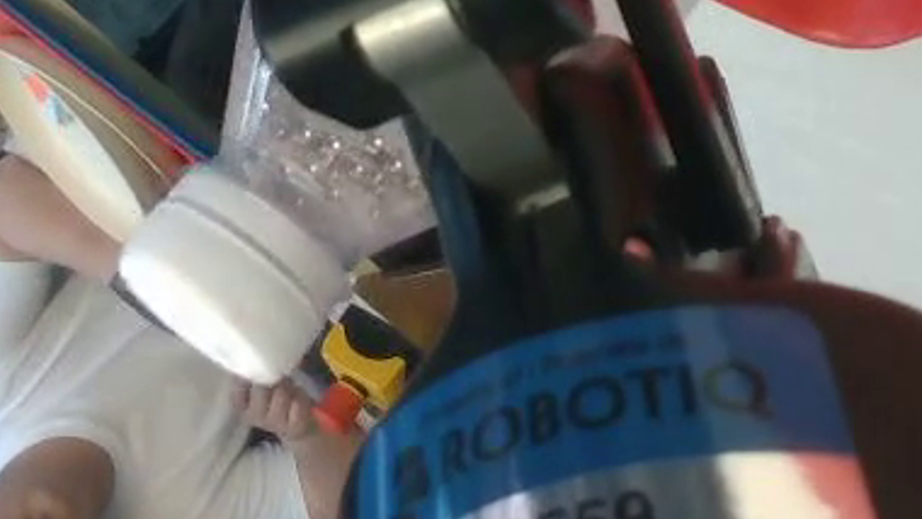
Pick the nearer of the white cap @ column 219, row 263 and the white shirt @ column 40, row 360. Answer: It looks like the white cap is nearer.
